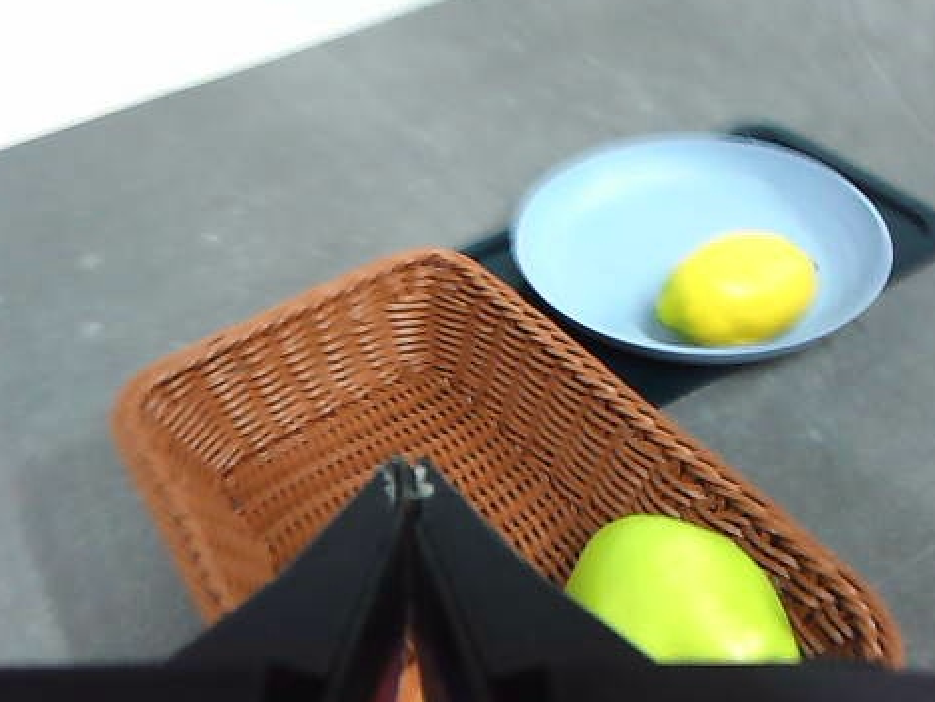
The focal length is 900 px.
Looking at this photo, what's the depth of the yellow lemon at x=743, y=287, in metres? 0.442 metres.
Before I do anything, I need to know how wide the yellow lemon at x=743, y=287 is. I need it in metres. 0.073 metres.
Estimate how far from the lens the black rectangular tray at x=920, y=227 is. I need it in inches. 21.2 inches.
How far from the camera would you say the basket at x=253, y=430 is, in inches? 17.8 inches.
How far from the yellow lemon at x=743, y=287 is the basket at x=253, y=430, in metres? 0.252 metres.
